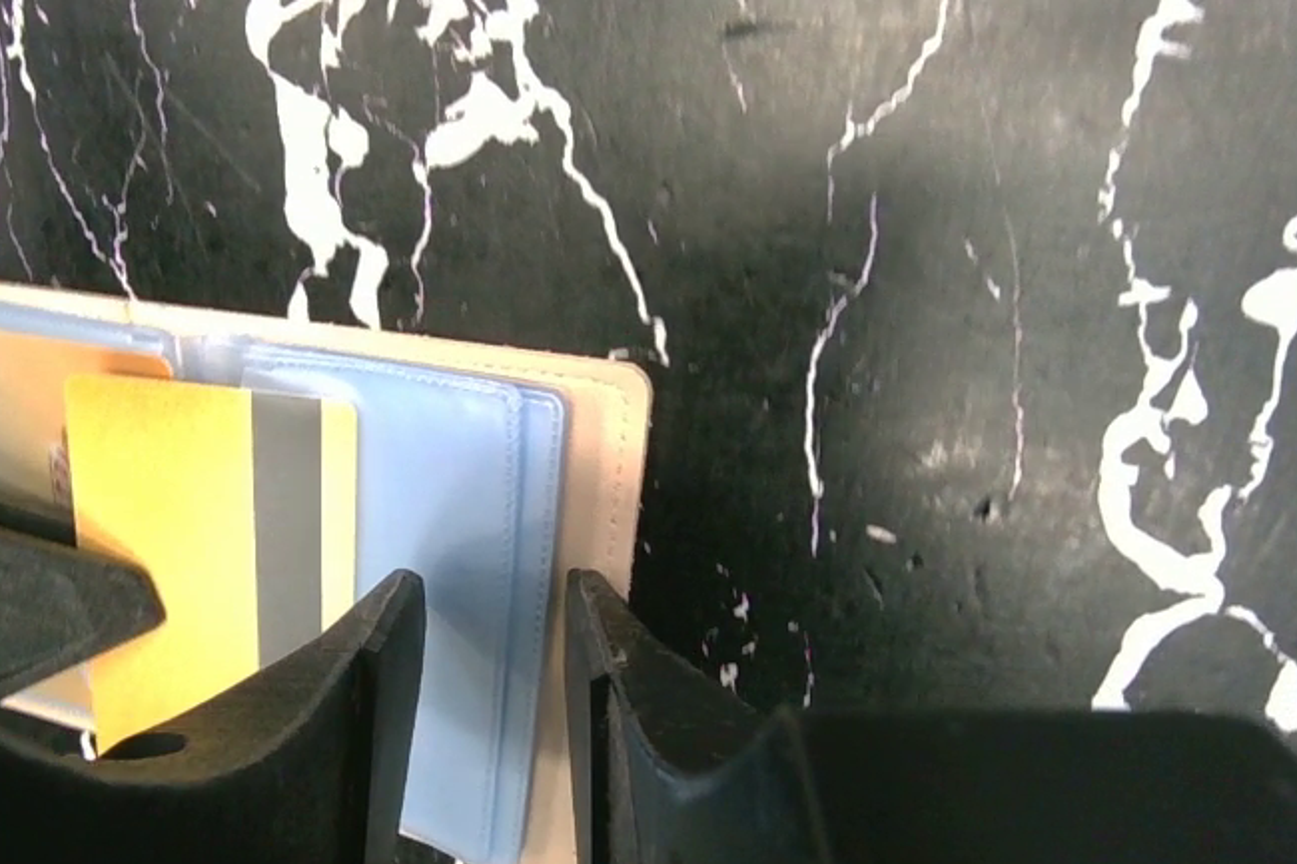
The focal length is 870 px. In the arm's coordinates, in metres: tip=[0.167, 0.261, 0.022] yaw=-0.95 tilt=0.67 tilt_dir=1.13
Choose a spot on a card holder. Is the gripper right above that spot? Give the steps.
Card holder: pixel (459, 483)
Spot straight below the gripper: (500, 579)
Gap right in the picture ≈ -0.006 m
Gap up in the picture ≈ 0.017 m
Picture right, in the arm's axes = (cos(yaw), sin(yaw)) = (cos(-0.95), sin(-0.95)) = (0.582, -0.813)
Picture up, in the arm's axes = (-sin(yaw), cos(yaw)) = (0.813, 0.582)
Move = gap right · picture right + gap up · picture up = -0.006 · (0.582, -0.813) + 0.017 · (0.813, 0.582) = (0.010, 0.015) m
Goal = tip + move = (0.167, 0.261) + (0.010, 0.015) = (0.177, 0.276) m
Length of the move = √(0.010² + 0.015²) = 0.018 m
Lined up (within 0.02 m)? 0.018 < 0.02, so yes
